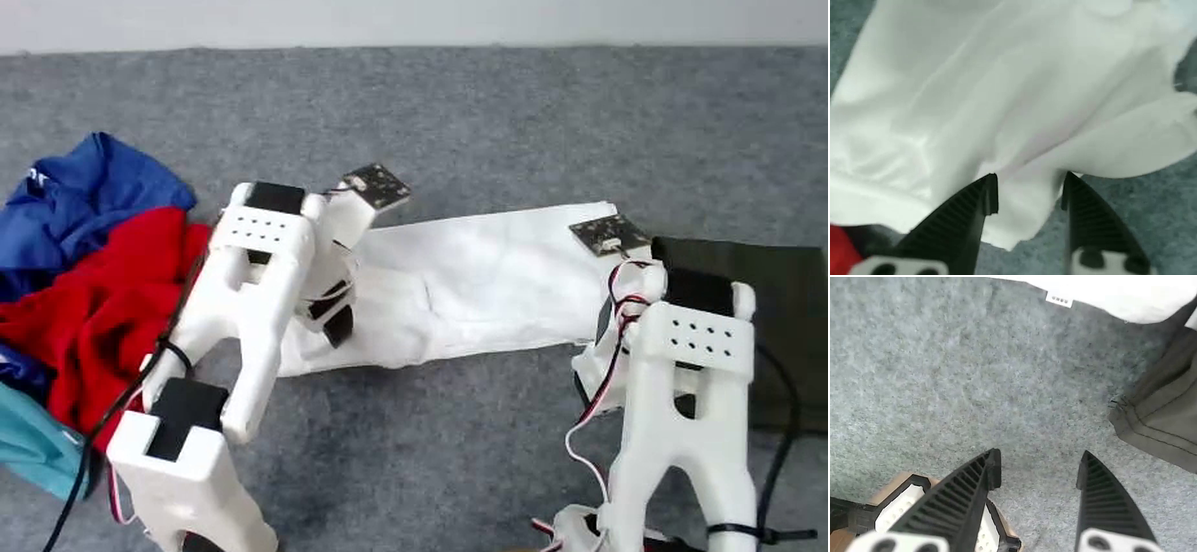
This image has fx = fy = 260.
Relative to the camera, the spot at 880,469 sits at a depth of 21.5 cm.
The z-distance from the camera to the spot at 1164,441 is 15.5 cm.
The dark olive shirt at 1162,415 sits 14.0 cm from the camera.
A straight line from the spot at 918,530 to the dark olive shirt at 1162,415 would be 12.9 cm long.
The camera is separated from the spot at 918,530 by 7.9 cm.
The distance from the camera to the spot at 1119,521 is 8.4 cm.
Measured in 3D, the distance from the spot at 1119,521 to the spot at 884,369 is 16.4 cm.
